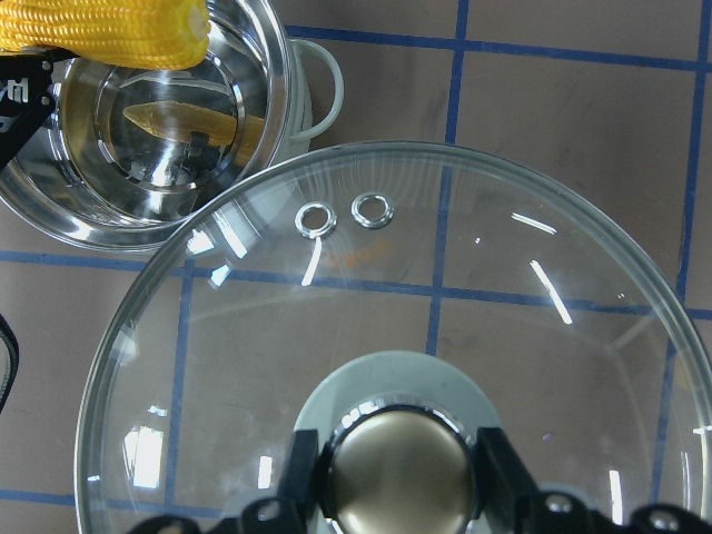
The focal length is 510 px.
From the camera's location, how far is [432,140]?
49.3 cm

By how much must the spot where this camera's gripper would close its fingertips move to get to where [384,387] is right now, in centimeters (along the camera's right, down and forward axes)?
(-0.4, -1.8, 1.4)

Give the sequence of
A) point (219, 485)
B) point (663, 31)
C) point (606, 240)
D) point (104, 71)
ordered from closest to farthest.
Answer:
1. point (606, 240)
2. point (219, 485)
3. point (104, 71)
4. point (663, 31)

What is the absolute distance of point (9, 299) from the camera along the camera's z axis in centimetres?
49.9

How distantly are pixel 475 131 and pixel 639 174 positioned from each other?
6.41 inches

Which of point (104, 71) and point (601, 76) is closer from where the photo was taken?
point (104, 71)

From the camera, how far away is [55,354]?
19.72 inches

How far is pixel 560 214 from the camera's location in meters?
0.227

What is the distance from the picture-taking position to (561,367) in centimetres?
47.1

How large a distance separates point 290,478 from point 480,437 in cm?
5.4

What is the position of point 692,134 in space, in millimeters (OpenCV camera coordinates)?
(317, -125, 492)

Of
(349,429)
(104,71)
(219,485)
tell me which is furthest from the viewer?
(104,71)

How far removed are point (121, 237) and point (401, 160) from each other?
0.239m

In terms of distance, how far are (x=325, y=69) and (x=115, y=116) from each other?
0.636 ft

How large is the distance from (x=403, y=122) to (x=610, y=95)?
200 millimetres

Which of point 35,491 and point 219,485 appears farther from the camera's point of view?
point 35,491

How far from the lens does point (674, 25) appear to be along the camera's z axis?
488 mm

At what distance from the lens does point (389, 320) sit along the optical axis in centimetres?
46.9

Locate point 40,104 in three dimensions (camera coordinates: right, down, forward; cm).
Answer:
(-17.7, -8.8, 28.1)

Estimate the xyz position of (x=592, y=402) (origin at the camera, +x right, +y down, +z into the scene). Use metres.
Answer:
(0.201, 0.121, 0.449)

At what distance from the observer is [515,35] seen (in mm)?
489

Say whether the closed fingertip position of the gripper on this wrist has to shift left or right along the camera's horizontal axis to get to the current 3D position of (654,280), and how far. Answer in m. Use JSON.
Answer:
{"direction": "right", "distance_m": 0.111}

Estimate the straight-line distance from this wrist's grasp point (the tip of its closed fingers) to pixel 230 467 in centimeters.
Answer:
12.5

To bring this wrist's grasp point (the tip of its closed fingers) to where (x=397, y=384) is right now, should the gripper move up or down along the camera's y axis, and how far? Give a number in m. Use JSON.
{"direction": "up", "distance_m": 0.019}

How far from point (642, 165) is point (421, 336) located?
0.885 feet

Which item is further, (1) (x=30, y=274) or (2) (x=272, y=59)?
(1) (x=30, y=274)

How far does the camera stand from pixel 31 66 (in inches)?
10.74
